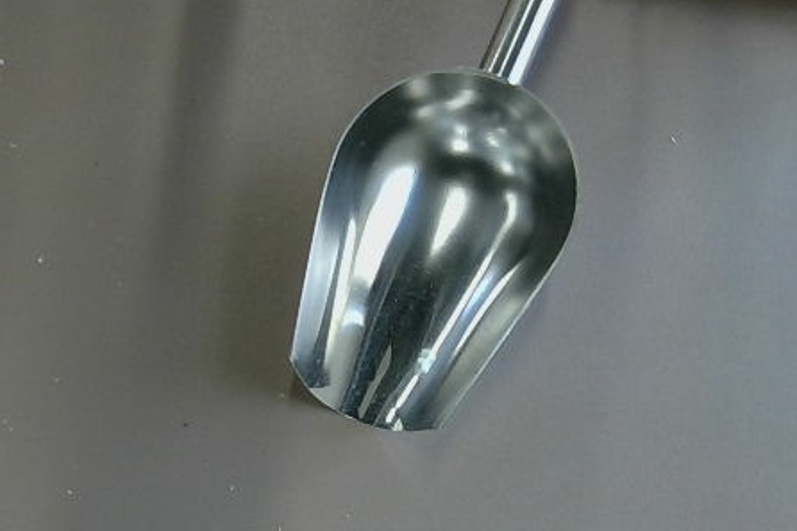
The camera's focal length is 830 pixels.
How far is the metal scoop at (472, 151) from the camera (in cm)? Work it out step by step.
True size ≈ 9.2 cm
Edges: (360, 114), (575, 185)
Size in the image = sqrt((575 - 360)^2 + (185 - 114)^2) = 226 px
Depth = focal length * true size / size in the image = 830 * 9.2 / 226 = 33.8 cm
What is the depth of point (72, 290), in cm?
36.7
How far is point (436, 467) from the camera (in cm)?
35.5
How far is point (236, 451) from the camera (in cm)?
35.7
